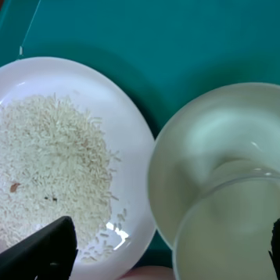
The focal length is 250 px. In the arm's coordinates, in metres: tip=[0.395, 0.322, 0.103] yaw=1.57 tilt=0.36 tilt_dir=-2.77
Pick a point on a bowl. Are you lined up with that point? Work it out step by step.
Bowl: pixel (253, 139)
Going straight down, the gripper lands at: (190, 174)
Gap right in the image ≈ 0.045 m
Gap up in the image ≈ 0.026 m
Image right, in the arm's axes = (cos(yaw), sin(yaw)) = (cos(1.57), sin(1.57)) = (0.001, 1.000)
Image up, in the arm's axes = (-sin(yaw), cos(yaw)) = (-1.000, 0.001)
Move = gap right × image right + gap up × image up = 0.045 × (0.001, 1.000) + 0.026 × (-1.000, 0.001) = (-0.026, 0.045) m
Target = tip + move = (0.395, 0.322) + (-0.026, 0.045) = (0.369, 0.367) m
Distance to move = √((-0.026)² + 0.045²) = 0.052 m
Lined up (within 0.02 m)? 0.052 ≥ 0.02, so no
